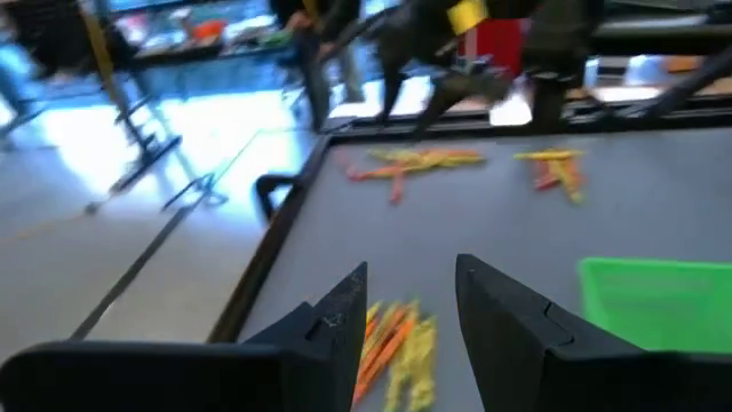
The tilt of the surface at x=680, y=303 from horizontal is 78 deg.
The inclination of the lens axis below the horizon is 38 deg.
